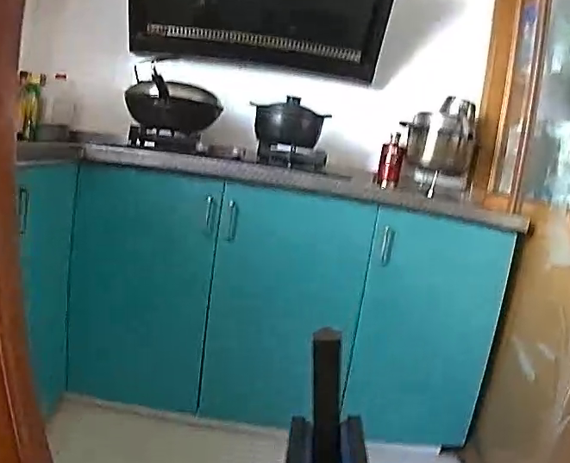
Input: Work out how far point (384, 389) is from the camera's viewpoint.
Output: From the lens, point (384, 389) is about 148.3 cm away.
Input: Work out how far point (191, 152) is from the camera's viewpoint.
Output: From the lens, point (191, 152) is about 153.1 cm away.
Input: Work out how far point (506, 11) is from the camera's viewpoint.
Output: From the lens, point (506, 11) is about 178.6 cm away.
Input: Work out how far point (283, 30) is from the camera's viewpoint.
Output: From the lens, point (283, 30) is about 173.7 cm away.
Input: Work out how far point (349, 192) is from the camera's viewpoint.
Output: From the lens, point (349, 192) is about 140.9 cm away.
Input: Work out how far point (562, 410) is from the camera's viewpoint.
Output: From the lens, point (562, 410) is about 103.8 cm away.
